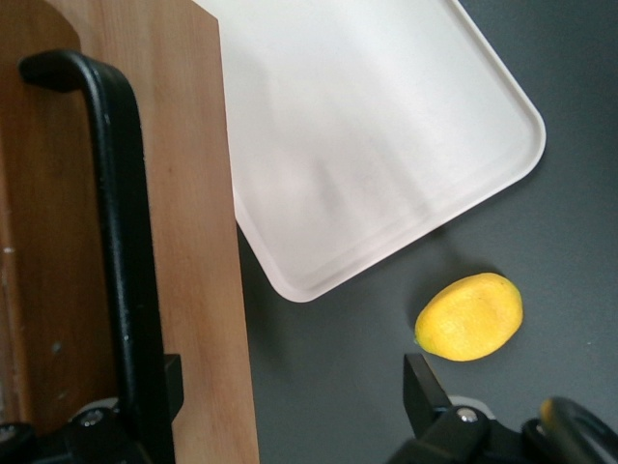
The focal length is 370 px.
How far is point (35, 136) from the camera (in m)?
0.12
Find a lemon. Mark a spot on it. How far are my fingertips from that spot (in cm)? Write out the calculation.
Where the fingertips would meet: pixel (290, 360), depth ≈ 15.5 cm
Lemon: pixel (470, 316), depth ≈ 27.3 cm
Forward = object depth − fingertip depth = 27.3 − 15.5 = 11.8 cm
Right of the fingertips ≈ 12.6 cm
Down from the fingertips ≈ 0.9 cm
Distance = √(forward² + right² + down²) = √(11.8² + 12.6² + 0.9²) = 17.3 cm
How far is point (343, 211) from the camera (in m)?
0.34
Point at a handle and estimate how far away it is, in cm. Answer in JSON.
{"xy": [120, 242], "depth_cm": 10.2}
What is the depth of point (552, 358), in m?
0.29
